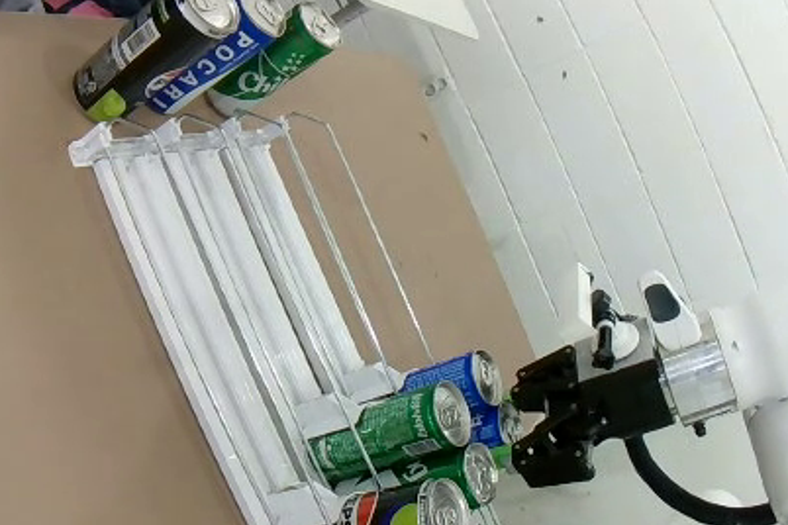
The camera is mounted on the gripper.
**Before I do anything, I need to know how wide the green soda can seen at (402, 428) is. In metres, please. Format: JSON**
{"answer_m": 0.046}

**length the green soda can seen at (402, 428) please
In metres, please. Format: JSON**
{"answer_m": 0.133}

